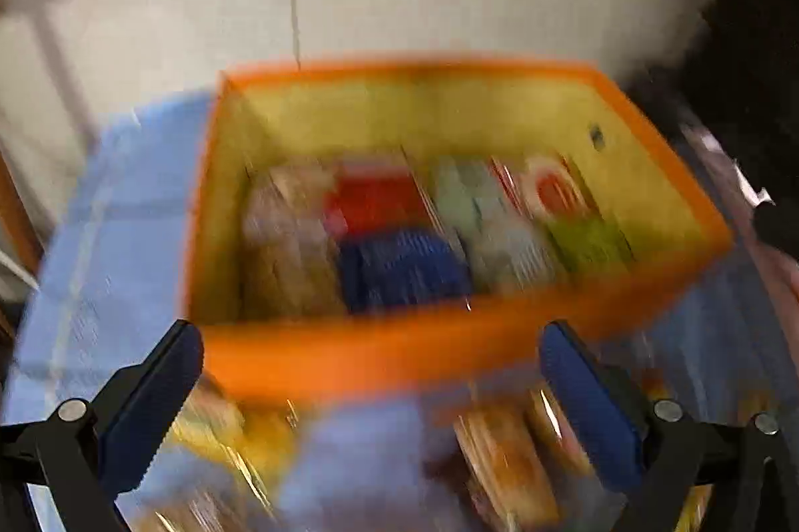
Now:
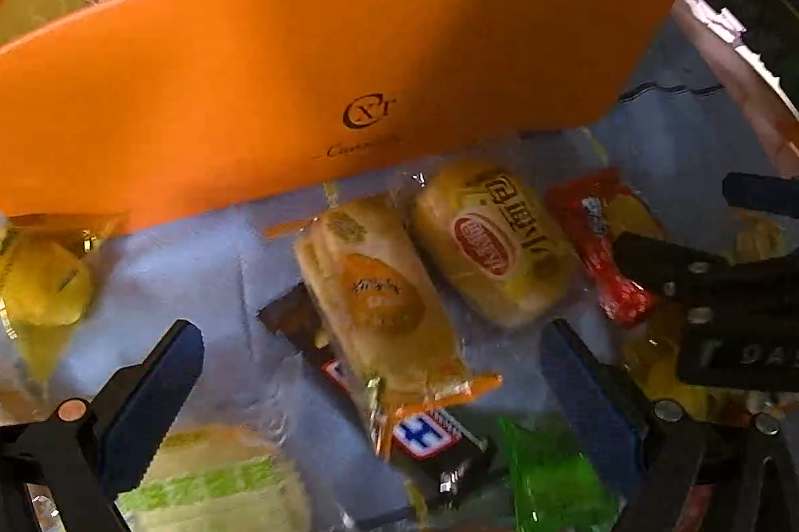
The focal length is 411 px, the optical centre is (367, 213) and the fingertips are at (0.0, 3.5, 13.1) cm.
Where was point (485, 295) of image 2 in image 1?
[571, 463]
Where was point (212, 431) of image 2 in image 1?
out of view
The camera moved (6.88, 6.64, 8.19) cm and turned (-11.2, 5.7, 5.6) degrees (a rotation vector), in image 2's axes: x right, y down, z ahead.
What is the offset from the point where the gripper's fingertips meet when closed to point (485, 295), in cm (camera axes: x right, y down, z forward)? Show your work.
In image 1: (571, 463)
Lens distortion: too large to triangulate
Estimated depth ~ 13.5 cm
Right of the camera ~ 4.1 cm
Down from the camera ~ 2.8 cm
Offset = (right, down, depth) - fingertips = (4.1, 2.8, 13.5) - (0.0, 3.5, 13.1) = (4.1, -0.7, 0.4) cm
Between the fingers? maybe
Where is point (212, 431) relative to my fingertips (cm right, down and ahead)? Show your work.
In image 1: out of view, so can't triangulate
Estimated depth ~ 12.2 cm
Right of the camera ~ -5.4 cm
Down from the camera ~ 7.6 cm
Offset = (right, down, depth) - fingertips = (-5.4, 7.6, 12.2) - (0.0, 3.5, 13.1) = (-5.4, 4.1, -0.9) cm
Between the fingers? no
